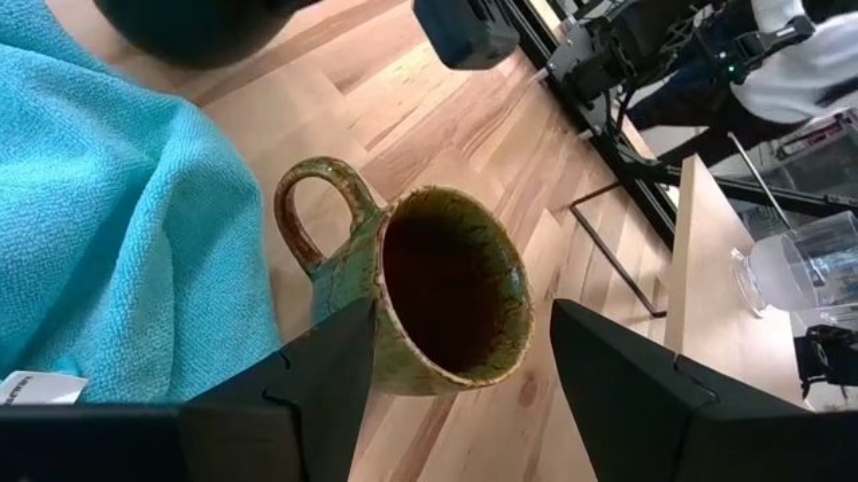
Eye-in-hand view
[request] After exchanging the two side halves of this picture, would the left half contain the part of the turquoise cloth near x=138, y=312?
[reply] No.
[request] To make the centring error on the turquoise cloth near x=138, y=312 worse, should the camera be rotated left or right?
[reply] Right.
